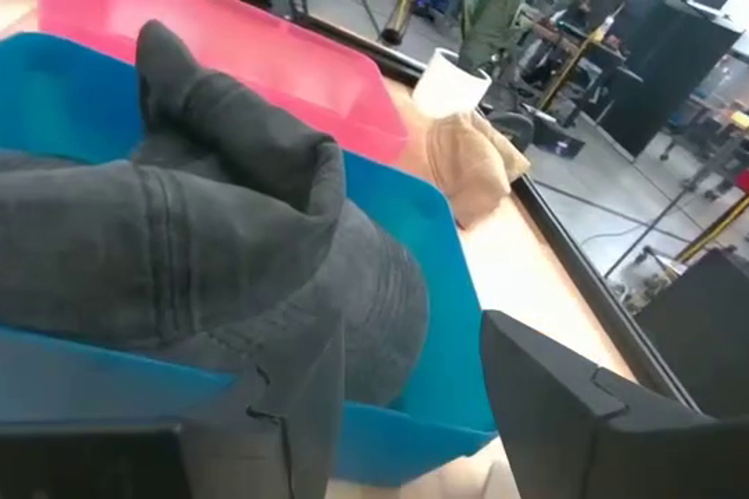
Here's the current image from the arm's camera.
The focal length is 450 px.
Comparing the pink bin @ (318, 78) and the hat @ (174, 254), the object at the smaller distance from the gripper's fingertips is the hat.
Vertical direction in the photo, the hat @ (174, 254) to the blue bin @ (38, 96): up.
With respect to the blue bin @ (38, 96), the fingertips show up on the right side of the frame.
